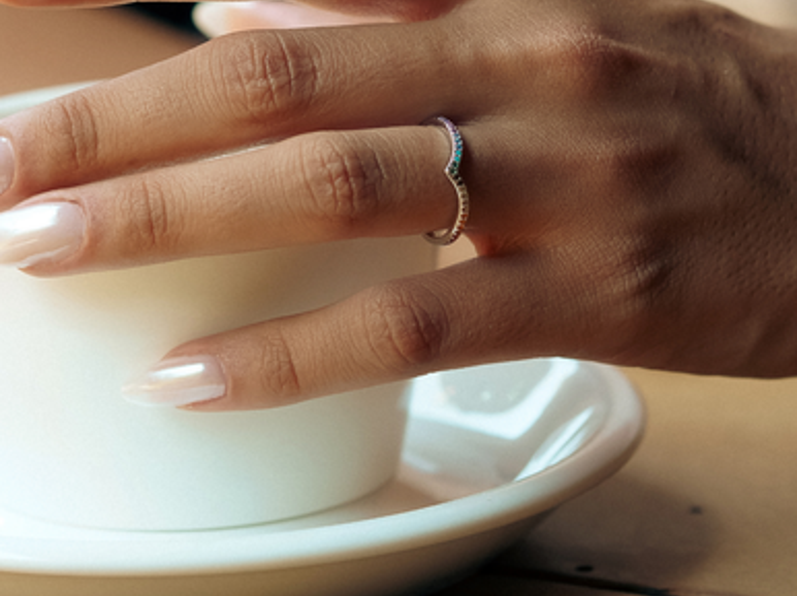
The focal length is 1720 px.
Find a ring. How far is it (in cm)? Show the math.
Pixel: (453, 182)
Edges: (447, 118), (451, 244)
Span in the image = √((451 - 447)² + (244 - 118)²) = 126 px
True span ≈ 1.9 cm
Distance = focal length × true span / span in the image = 1720 × 1.9 / 126 = 25.9 cm
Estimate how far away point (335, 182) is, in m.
0.24
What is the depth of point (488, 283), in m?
0.26
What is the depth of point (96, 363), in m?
0.25
